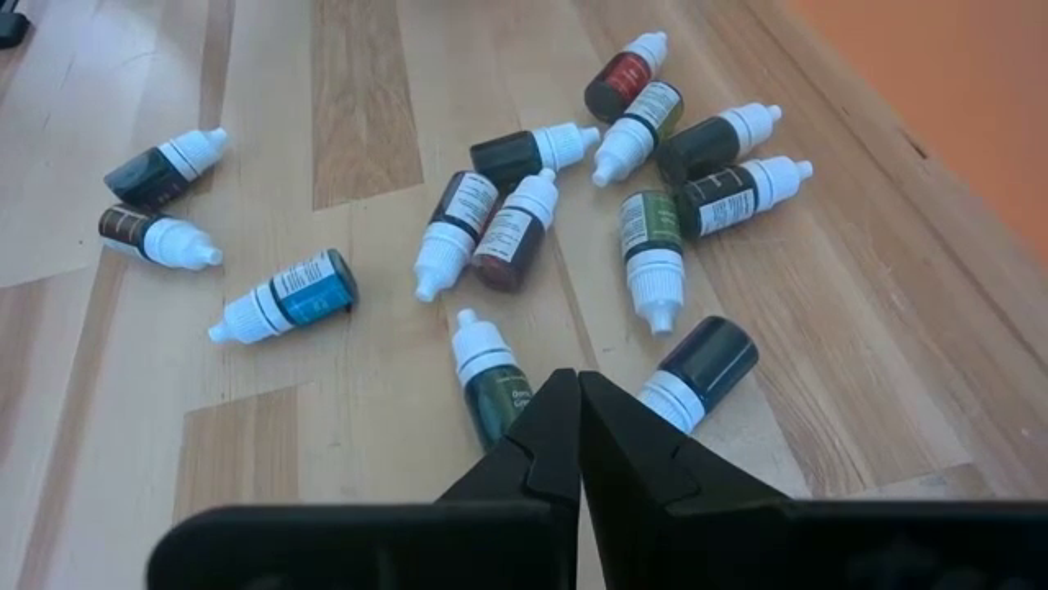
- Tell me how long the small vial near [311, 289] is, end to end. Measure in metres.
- roughly 0.043m
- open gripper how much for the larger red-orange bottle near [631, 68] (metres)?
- roughly 0.017m
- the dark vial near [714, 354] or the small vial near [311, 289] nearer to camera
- the dark vial
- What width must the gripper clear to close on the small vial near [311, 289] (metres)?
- roughly 0.018m
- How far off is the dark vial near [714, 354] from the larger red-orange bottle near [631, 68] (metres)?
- roughly 0.123m
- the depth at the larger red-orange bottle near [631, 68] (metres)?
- roughly 0.208m
